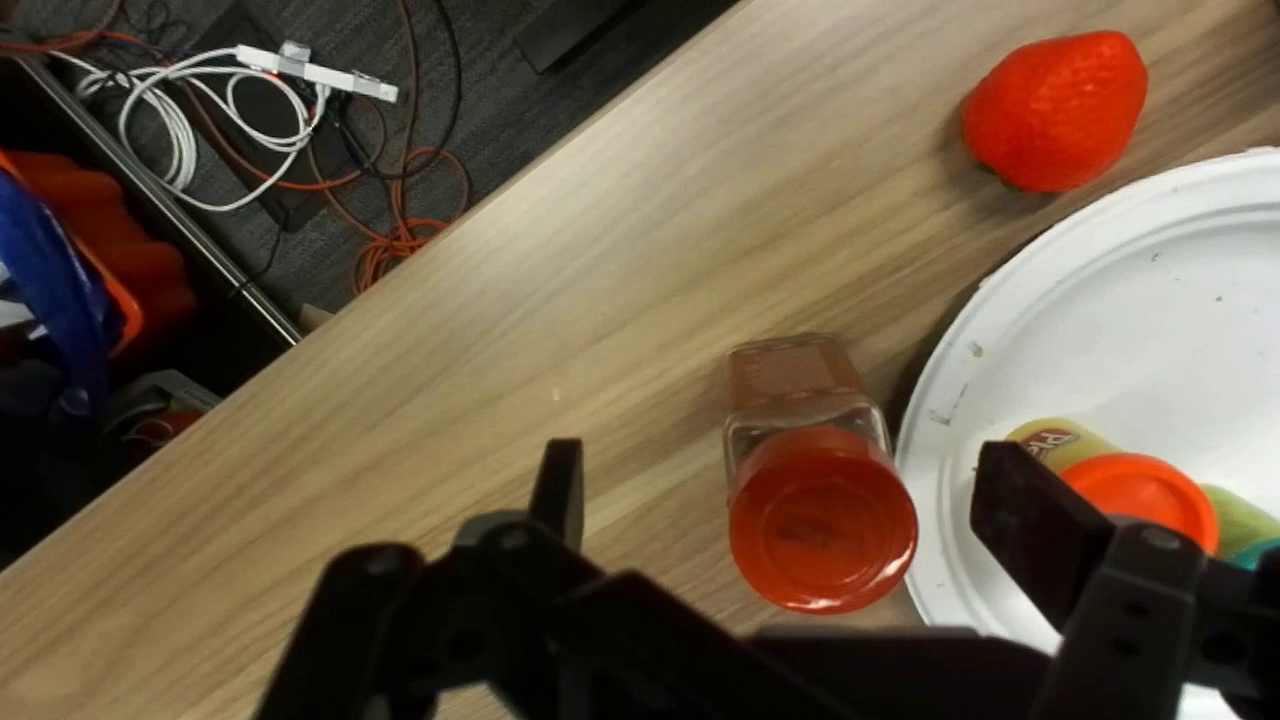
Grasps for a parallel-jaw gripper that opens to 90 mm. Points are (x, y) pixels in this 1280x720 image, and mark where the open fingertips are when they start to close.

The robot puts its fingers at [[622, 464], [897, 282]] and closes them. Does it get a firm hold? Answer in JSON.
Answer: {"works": false, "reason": "slips"}

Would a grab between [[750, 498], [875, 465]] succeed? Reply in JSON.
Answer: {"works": false, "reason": "too_narrow"}

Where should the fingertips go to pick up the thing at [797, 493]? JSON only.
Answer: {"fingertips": [[692, 506], [939, 456]]}

